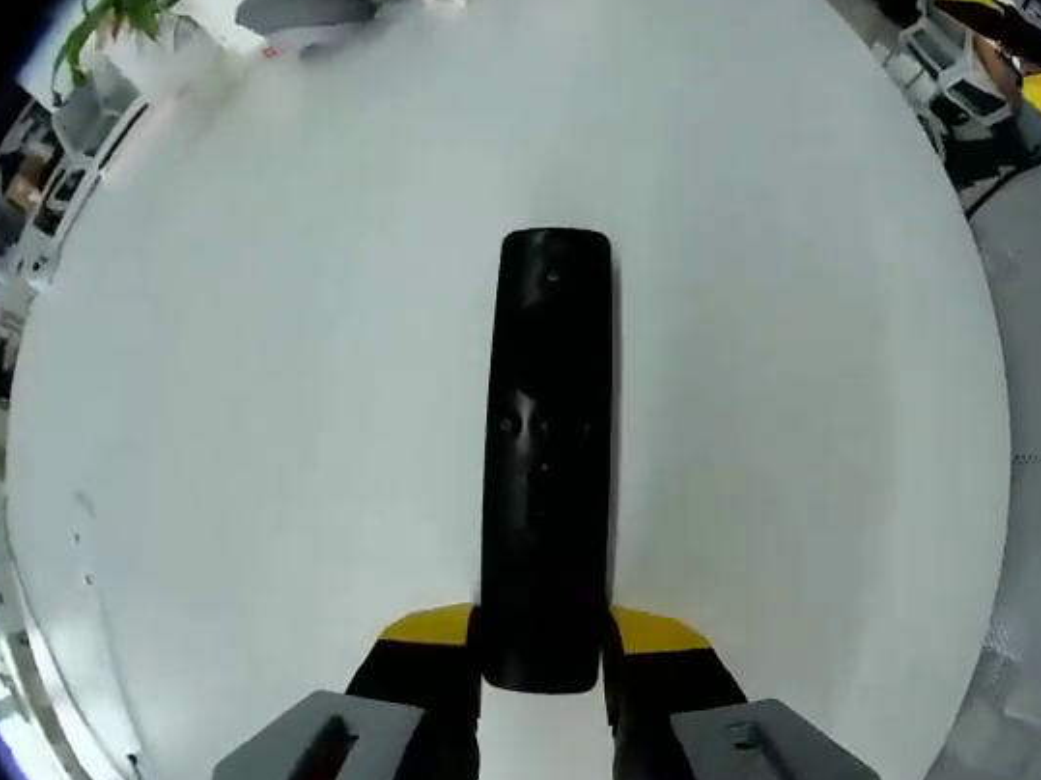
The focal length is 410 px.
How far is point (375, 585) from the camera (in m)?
0.13
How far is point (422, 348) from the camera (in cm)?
14.0
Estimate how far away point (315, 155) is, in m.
0.16
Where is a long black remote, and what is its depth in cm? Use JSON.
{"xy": [543, 616], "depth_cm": 11.1}
